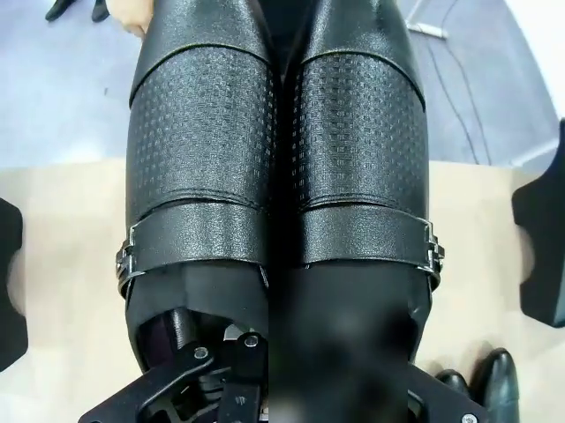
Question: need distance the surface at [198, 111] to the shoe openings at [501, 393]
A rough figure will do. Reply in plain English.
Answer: About 40 centimetres apart.

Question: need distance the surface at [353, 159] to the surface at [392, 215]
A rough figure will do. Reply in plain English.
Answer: About 3 centimetres apart.

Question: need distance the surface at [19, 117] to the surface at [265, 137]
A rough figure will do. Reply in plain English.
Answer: About 177 centimetres apart.

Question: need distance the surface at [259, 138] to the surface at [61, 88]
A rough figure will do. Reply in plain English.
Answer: About 169 centimetres apart.

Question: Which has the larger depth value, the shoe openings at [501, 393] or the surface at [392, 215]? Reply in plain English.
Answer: The shoe openings at [501, 393] is further away.

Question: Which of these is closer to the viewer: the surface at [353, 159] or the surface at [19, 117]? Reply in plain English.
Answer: That would be the surface at [353, 159].

